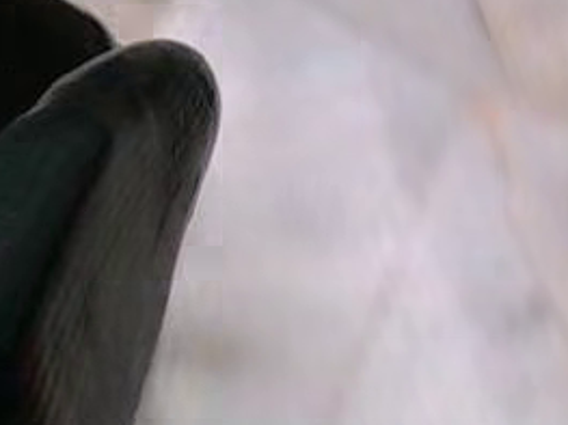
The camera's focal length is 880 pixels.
From where the picture was taken, the spot at (147, 1) is about 86.4cm away.
The spot at (545, 124) and the spot at (512, 63) sit about 6.6cm from each other.
The spot at (512, 63) lies at roughly 76.9cm from the camera.
The spot at (420, 272) lies at roughly 72.8cm from the camera.
The spot at (370, 413) appears at a camera distance of 70.9cm.
